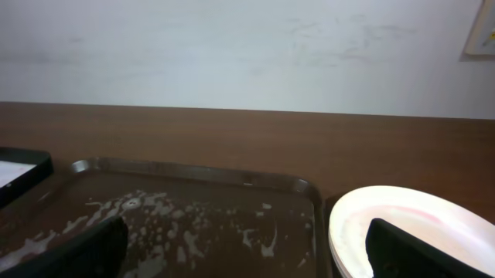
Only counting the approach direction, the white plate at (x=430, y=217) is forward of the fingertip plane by 6.5 inches.
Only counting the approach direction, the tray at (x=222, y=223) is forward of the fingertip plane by 6.7 inches.
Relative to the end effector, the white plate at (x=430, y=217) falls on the right.
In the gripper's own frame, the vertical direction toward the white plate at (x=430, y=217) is down.
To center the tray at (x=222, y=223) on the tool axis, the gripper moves 1.2 inches to the left and 6.2 inches down.
